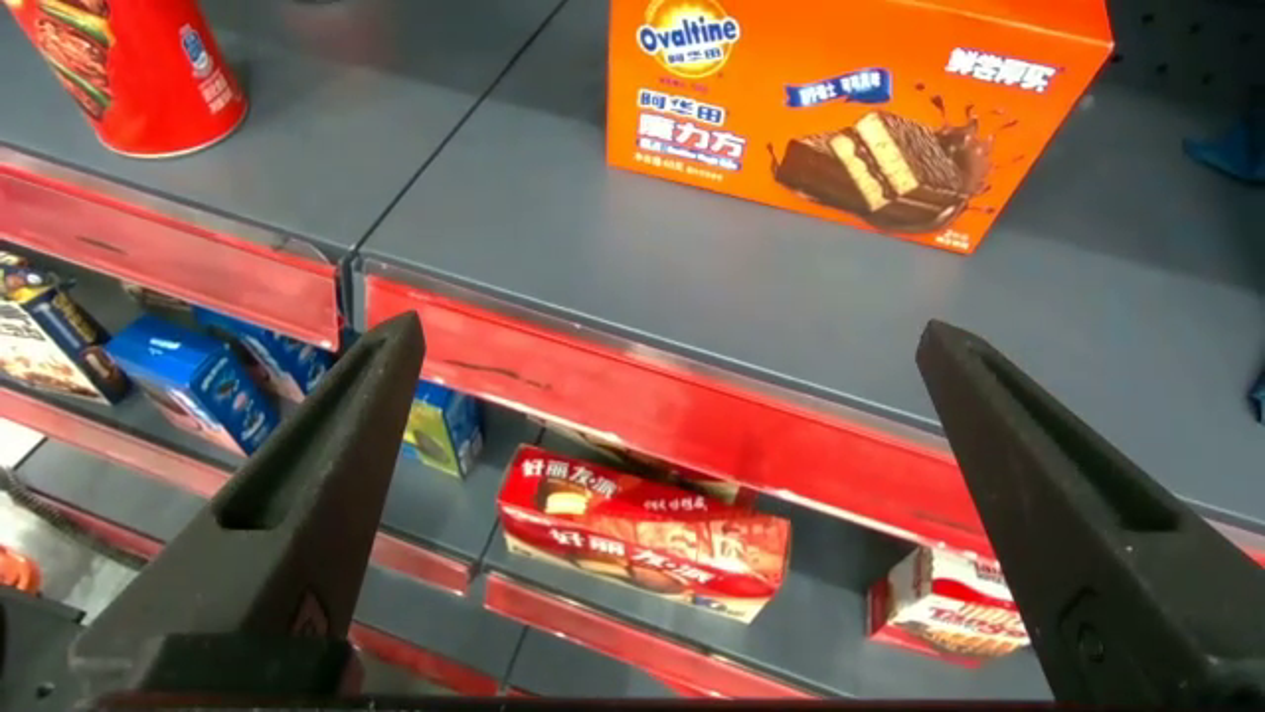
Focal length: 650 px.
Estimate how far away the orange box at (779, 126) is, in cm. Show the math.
Real size ≈ 18.1 cm
Opposite edges: (609, 126), (1056, 126)
Apparent size = 1056 - 609 = 447 px
Depth = focal length × real size / apparent size = 650 × 18.1 / 447 = 26.3 cm
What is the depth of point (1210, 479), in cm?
23.3
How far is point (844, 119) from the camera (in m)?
0.263
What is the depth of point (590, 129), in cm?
33.9
